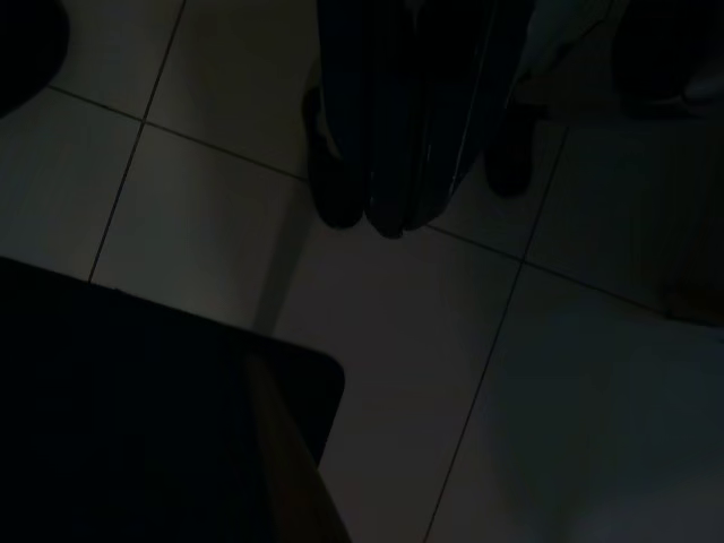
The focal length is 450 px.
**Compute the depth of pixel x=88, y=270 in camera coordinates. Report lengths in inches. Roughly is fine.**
25in

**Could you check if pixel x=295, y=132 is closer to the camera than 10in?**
No

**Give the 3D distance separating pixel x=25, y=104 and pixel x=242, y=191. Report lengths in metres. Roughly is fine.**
0.31m

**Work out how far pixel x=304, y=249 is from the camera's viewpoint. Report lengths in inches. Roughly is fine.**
26in

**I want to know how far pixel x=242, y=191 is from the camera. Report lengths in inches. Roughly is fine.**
25in

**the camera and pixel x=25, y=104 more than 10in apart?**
Yes

